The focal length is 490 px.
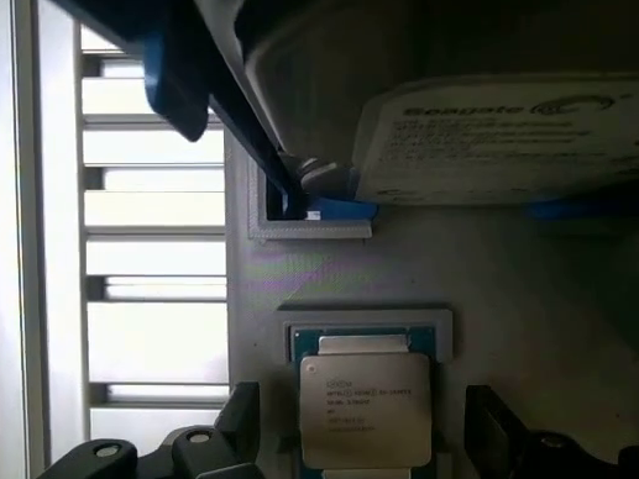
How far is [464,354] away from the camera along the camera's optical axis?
166 mm

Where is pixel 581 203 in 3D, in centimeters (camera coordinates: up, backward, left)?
(1.1, -14.8, -8.0)

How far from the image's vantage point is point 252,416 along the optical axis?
5.23 inches

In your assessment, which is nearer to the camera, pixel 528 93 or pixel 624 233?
pixel 528 93

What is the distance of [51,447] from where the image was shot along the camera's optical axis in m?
0.179

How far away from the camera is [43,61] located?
177 millimetres

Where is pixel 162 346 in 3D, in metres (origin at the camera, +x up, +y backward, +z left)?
(-0.039, -0.177, 0.058)

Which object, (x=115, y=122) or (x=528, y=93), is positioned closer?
(x=528, y=93)

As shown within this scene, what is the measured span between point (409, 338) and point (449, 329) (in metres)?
0.013

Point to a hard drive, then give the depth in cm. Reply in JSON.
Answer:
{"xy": [545, 141], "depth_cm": 6.9}

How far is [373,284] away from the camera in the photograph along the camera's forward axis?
0.166 m

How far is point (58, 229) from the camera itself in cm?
17.8

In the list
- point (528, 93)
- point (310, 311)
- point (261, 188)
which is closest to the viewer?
point (528, 93)

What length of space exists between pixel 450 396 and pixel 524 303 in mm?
41

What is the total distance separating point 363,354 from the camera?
15.5cm

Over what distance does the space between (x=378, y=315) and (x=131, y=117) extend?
0.112 m

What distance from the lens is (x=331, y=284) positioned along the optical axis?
16.7cm

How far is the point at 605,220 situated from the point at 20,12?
0.211m
